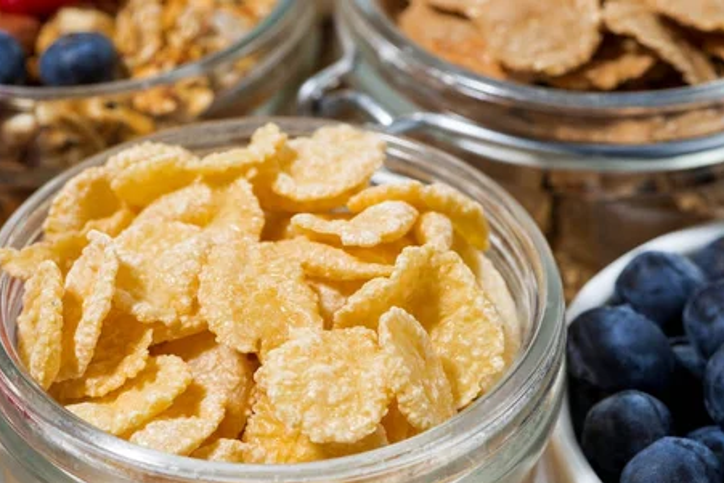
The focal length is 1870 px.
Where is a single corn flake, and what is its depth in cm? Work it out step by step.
Location: (87, 302)
Opposite edges: (69, 377), (103, 235)
Size in the image = √((103 − 69)² + (377 − 235)²) = 146 px
Actual size ≈ 2.2 cm
Distance from the camera = focal length × actual size / size in the image = 1870 × 2.2 / 146 = 28.2 cm
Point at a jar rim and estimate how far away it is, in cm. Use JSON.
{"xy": [292, 474], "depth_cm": 25.1}
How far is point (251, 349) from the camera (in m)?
0.27
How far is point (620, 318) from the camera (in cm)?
30.1
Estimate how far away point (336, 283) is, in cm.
28.5
